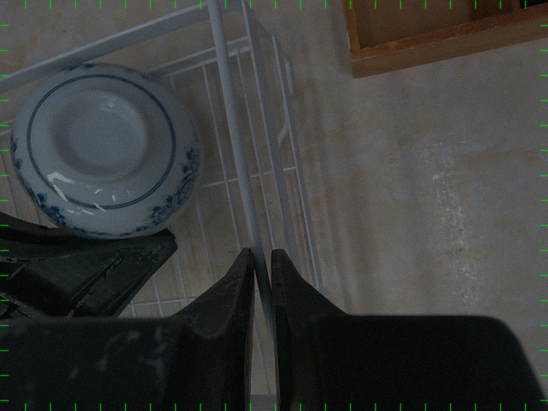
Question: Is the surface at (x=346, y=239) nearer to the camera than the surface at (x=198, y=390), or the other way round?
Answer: surface at (x=198, y=390)

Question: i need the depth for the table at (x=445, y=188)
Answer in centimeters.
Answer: 24

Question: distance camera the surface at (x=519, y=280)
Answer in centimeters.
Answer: 24

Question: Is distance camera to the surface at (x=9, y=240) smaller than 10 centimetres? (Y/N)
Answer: N

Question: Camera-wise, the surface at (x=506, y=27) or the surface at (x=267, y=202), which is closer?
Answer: surface at (x=506, y=27)

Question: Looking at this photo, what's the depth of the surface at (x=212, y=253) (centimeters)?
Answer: 30

